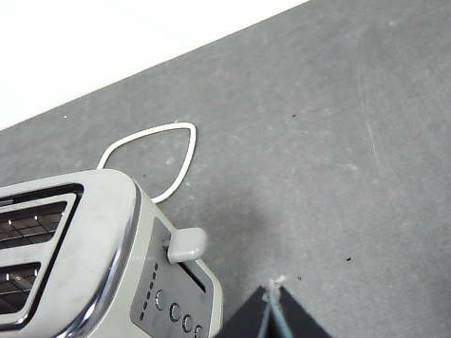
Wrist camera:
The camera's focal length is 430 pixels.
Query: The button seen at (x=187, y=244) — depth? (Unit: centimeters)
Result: Around 32 cm.
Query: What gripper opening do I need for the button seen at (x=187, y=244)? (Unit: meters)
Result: Around 0.03 m.
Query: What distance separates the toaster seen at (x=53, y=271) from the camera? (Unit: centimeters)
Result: Around 27 cm.
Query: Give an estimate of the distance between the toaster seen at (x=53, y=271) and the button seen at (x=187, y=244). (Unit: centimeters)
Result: Around 9 cm.
